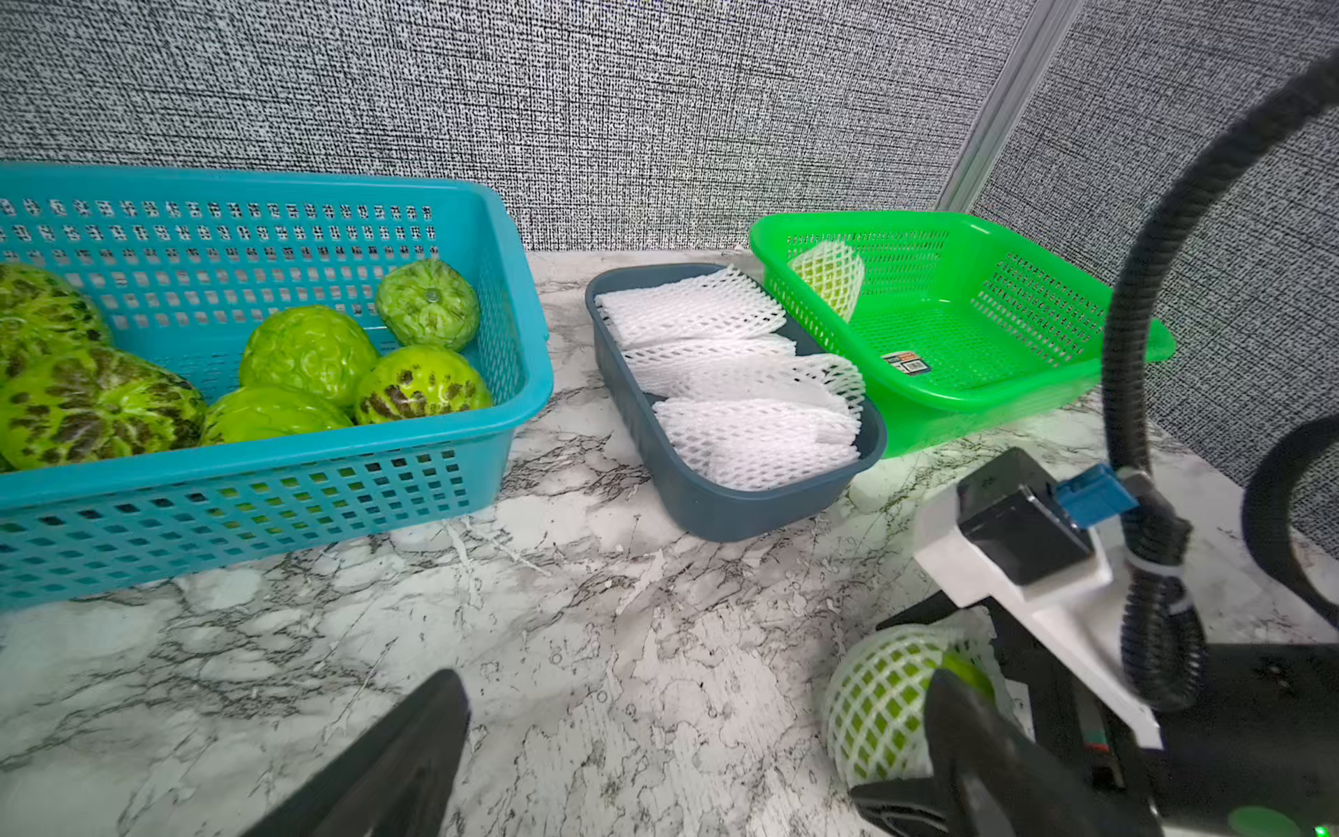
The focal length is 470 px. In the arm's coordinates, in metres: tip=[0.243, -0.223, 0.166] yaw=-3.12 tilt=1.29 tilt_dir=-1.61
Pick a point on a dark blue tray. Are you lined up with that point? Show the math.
Dark blue tray: pixel (718, 513)
Going straight down, the gripper lands at: (614, 829)
Error right in the picture: about 0.044 m
Error up in the picture: about 0.130 m
Picture right, in the arm's axes = (cos(yaw), sin(yaw)) = (cos(-3.12), sin(-3.12)) = (-1.000, -0.022)
Picture up, in the arm's axes = (-sin(yaw), cos(yaw)) = (0.022, -1.000)
Move = error right * picture right + error up * picture up = 0.044 * (-1.000, -0.022) + 0.130 * (0.022, -1.000) = (-0.041, -0.131) m
Target = tip + move = (0.243, -0.223) + (-0.041, -0.131) = (0.202, -0.354) m
Length of the move = sqrt((-0.041)^2 + (-0.131)^2) = 0.137 m
Lined up (within 0.02 m)? 0.137 >= 0.02, so no
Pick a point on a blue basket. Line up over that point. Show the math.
Blue basket: pixel (192, 251)
Going straight down, the gripper lands at: (614, 829)
Error right in the picture: about -0.319 m
Error up in the picture: about 0.275 m
Picture right, in the arm's axes = (cos(yaw), sin(yaw)) = (cos(-3.12), sin(-3.12)) = (-1.000, -0.022)
Picture up, in the arm's axes = (-sin(yaw), cos(yaw)) = (0.022, -1.000)
Move = error right * picture right + error up * picture up = -0.319 * (-1.000, -0.022) + 0.275 * (0.022, -1.000) = (0.325, -0.268) m
Target = tip + move = (0.243, -0.223) + (0.325, -0.268) = (0.568, -0.491) m
Length of the move = sqrt(0.325^2 + (-0.268)^2) = 0.421 m
Lined up before the move (within 0.02 m)? 0.421 >= 0.02, so no
